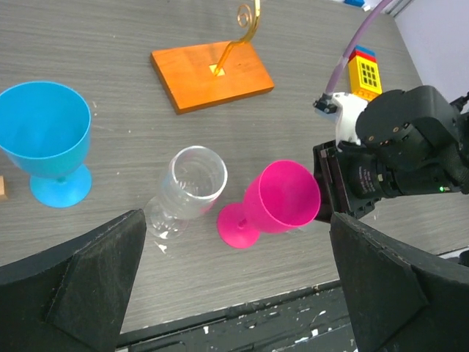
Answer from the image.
Depth to the blue goblet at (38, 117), please. [centimeters]
33.5 centimeters
If the hand keeps moving straight where it points, how far until the fingertips are level with the pink cup? [centimeters]
18.1 centimeters
I'm aiming for the blue goblet: left or right from here?
Left
